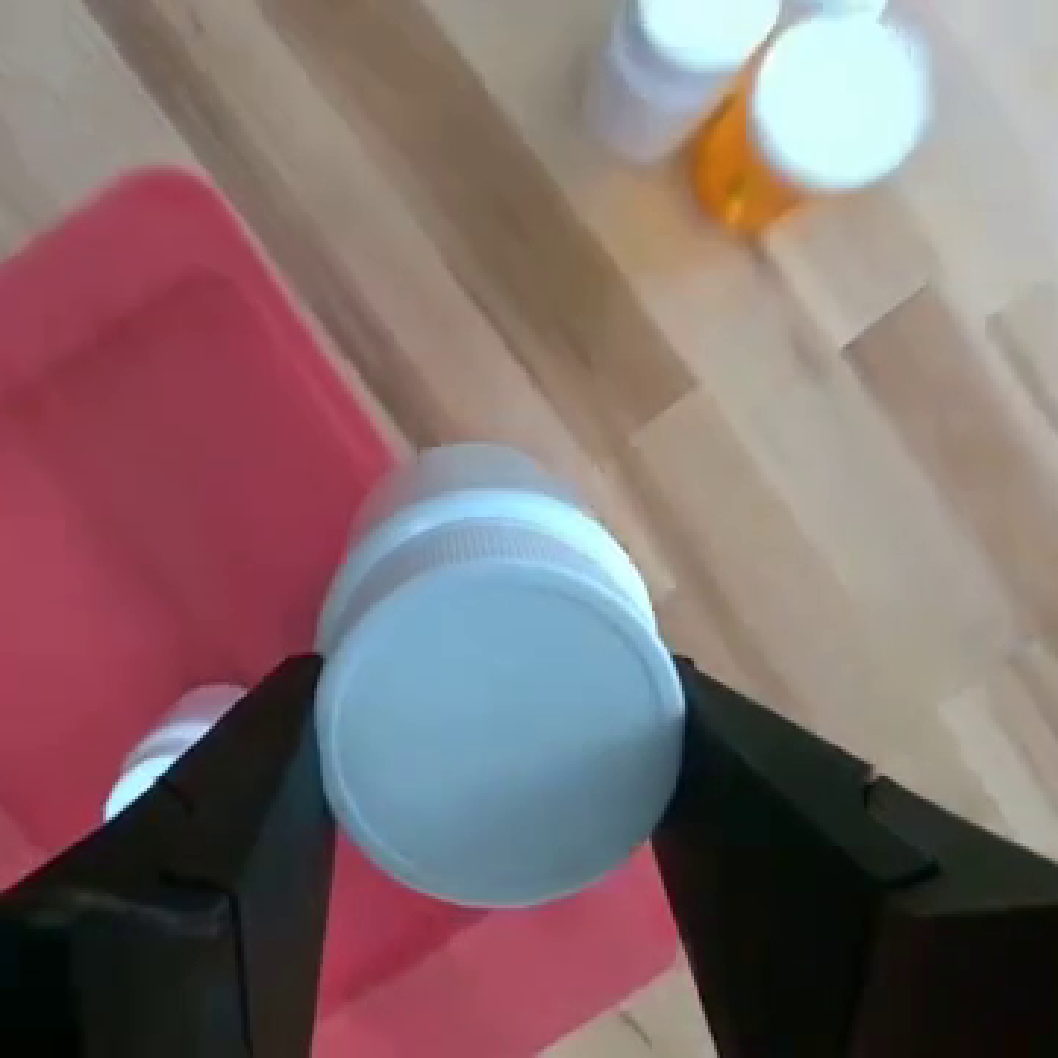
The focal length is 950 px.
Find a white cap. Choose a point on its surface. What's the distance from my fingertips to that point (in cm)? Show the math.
Where the fingertips would meet: at (501, 691), depth: about 10.9 cm
White cap: at (841, 86), depth: about 24.1 cm
Forward = object depth - fingertip depth = 24.1 - 10.9 = 13.2 cm
Right of the fingertips: about 10.0 cm
Down from the fingertips: about -13.1 cm
Total distance = sqrt(forward^2 + right^2 + down^2) = sqrt(13.2^2 + 10.0^2 + (-13.1)^2) = 21.1 cm
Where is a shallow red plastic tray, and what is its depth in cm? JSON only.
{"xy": [13, 545], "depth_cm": 31.1}
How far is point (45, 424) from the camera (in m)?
0.308
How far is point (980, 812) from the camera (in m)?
0.322
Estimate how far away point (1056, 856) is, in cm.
32.3
